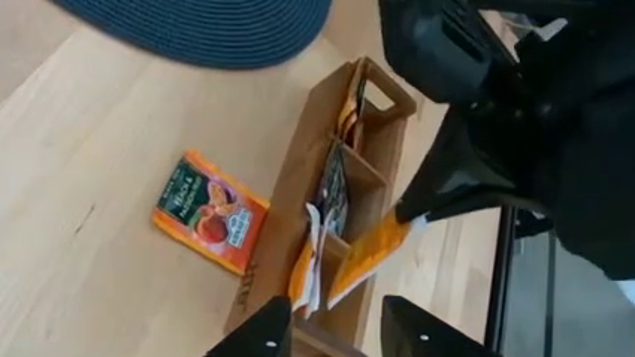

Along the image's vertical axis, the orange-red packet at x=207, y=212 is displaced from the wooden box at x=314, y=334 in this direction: up.
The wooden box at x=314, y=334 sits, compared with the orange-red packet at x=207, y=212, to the right in the photo.
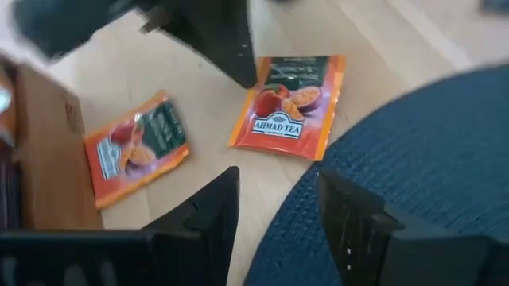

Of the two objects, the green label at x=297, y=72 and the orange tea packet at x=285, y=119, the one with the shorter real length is the green label.
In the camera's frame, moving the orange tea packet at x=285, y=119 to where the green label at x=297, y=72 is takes 0.4in right, 1.3in up and 0.5in forward.
